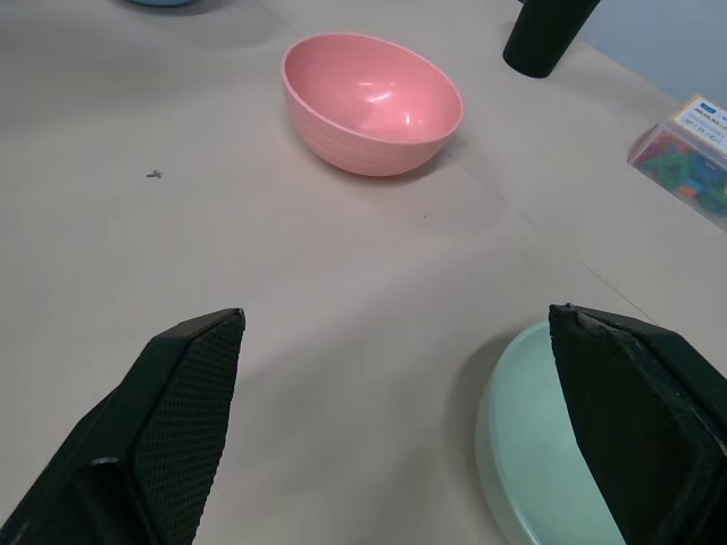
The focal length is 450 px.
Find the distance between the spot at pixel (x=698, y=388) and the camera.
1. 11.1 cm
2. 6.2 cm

2

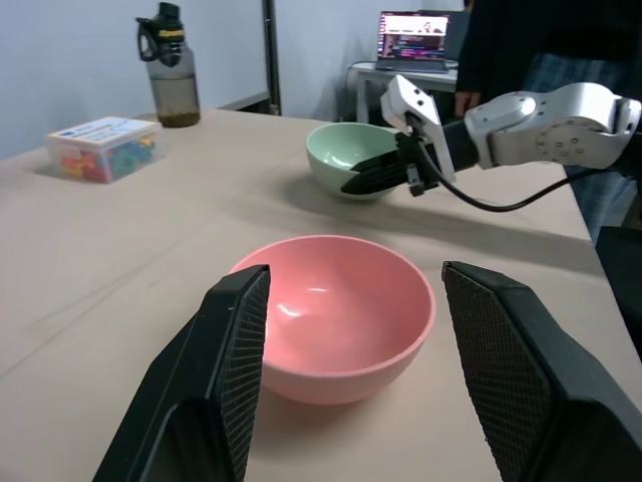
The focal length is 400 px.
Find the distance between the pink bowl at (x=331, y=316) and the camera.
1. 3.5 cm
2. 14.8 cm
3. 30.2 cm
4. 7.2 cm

3

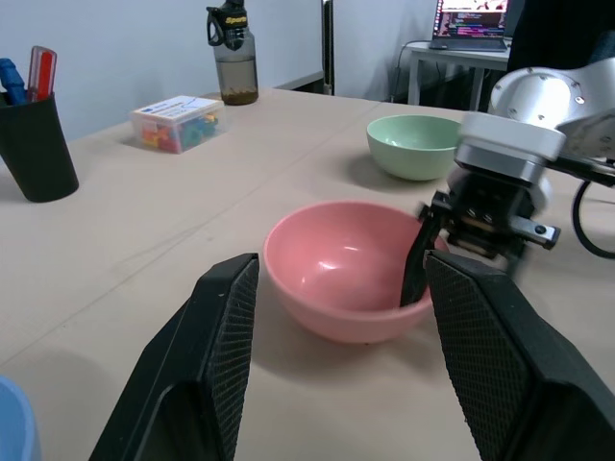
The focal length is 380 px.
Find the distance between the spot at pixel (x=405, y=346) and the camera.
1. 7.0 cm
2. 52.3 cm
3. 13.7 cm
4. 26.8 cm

4

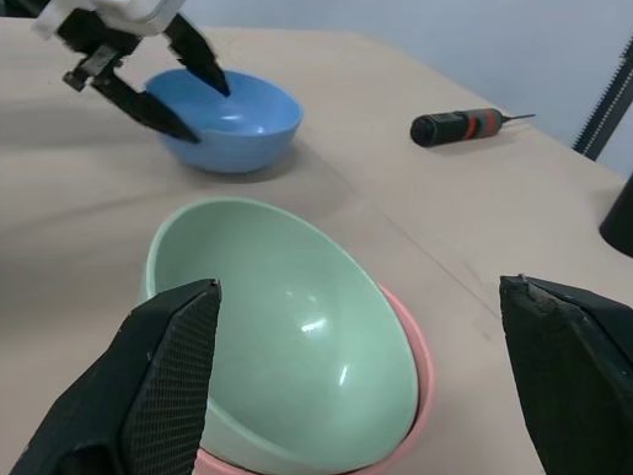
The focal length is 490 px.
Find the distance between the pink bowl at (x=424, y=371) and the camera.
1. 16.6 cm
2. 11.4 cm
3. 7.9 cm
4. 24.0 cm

4

